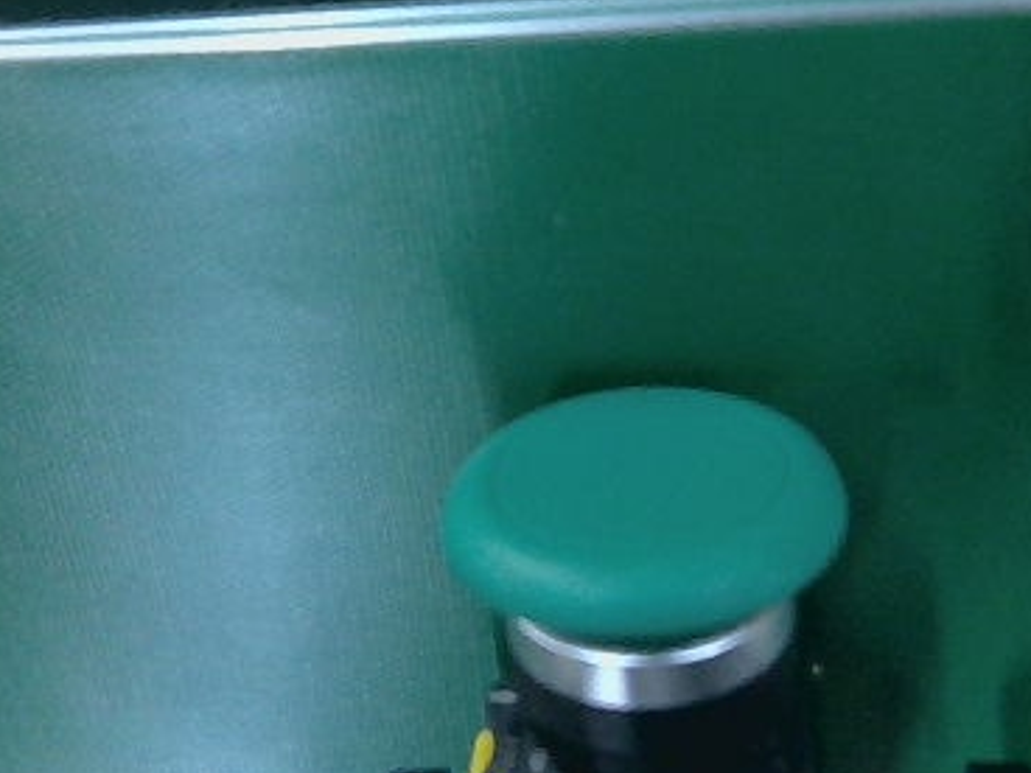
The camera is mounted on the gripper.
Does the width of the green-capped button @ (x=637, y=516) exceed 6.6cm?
No
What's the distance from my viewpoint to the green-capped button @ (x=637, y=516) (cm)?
About 11.8cm
